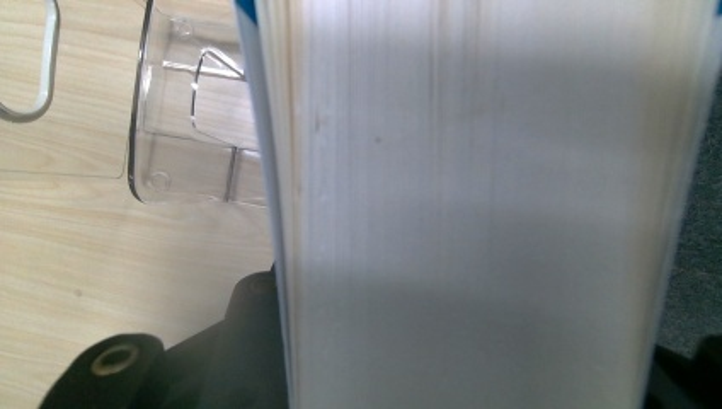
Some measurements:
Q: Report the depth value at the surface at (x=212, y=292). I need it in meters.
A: Depth: 0.307 meters.
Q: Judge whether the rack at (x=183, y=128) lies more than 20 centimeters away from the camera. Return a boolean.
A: True
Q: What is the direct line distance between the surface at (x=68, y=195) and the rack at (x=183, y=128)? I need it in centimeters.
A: Best guess: 11.7 centimeters.
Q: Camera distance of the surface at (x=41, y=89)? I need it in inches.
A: It's 12.1 inches away.
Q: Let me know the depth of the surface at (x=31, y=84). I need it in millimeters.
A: The depth is 308 millimeters.
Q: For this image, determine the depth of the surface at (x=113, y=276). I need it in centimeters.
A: That's 31.3 centimeters.
